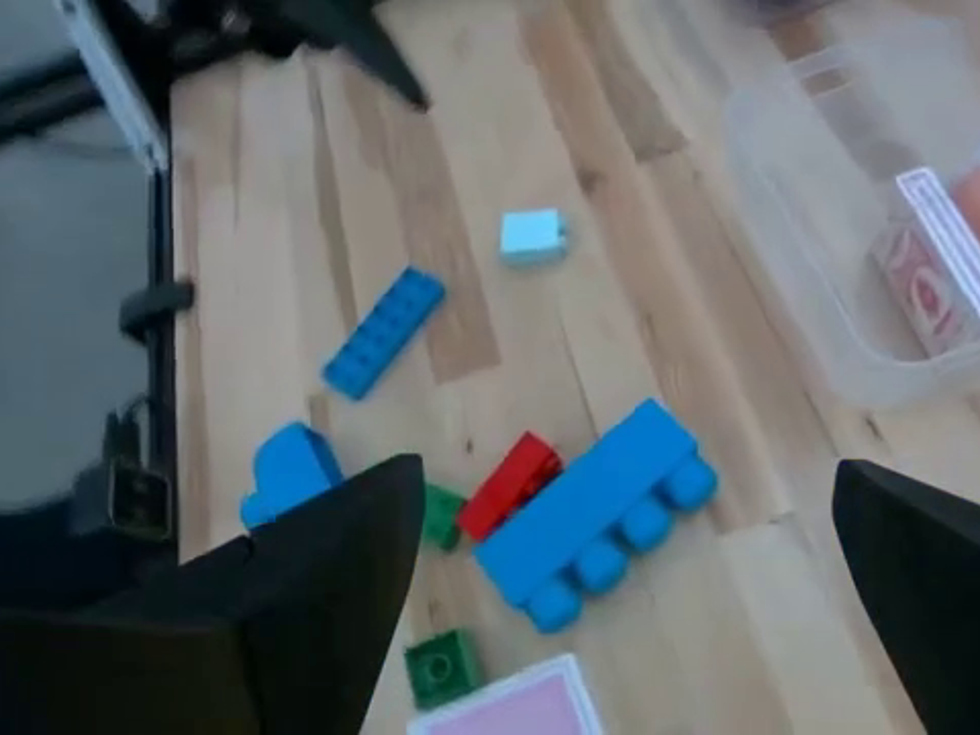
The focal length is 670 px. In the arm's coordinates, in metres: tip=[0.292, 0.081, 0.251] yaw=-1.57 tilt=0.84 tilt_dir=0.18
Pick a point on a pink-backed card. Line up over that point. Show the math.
Pink-backed card: pixel (531, 703)
Spot straight below the gripper: (691, 632)
Offset right in the picture ≈ -0.080 m
Offset up in the picture ≈ -0.033 m
Picture right, in the arm's axes = (cos(yaw), sin(yaw)) = (cos(-1.57), sin(-1.57)) = (0.001, -1.000)
Picture up, in the arm's axes = (-sin(yaw), cos(yaw)) = (1.000, 0.001)
Move = offset right × picture right + offset up × picture up = -0.080 × (0.001, -1.000) + (-0.033) × (1.000, 0.001) = (-0.033, 0.080) m
New position = tip + move = (0.292, 0.081) + (-0.033, 0.080) = (0.259, 0.161) m
Distance to move = √((-0.033)² + 0.080²) = 0.087 m
Lined up already (within 0.02 m)? 0.087 ≥ 0.02, so no
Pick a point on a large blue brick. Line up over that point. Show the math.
Large blue brick: pixel (295, 466)
Spot straight below the gripper: (691, 632)
Offset right in the picture ≈ -0.221 m
Offset up in the picture ≈ 0.092 m
Picture right, in the arm's axes = (cos(yaw), sin(yaw)) = (cos(-1.57), sin(-1.57)) = (0.001, -1.000)
Picture up, in the arm's axes = (-sin(yaw), cos(yaw)) = (1.000, 0.001)
Move = offset right × picture right + offset up × picture up = -0.221 × (0.001, -1.000) + 0.092 × (1.000, 0.001) = (0.092, 0.221) m
New position = tip + move = (0.292, 0.081) + (0.092, 0.221) = (0.384, 0.302) m
Distance to move = √(0.092² + 0.221²) = 0.239 m
Lined up already (within 0.02 m)? 0.239 ≥ 0.02, so no
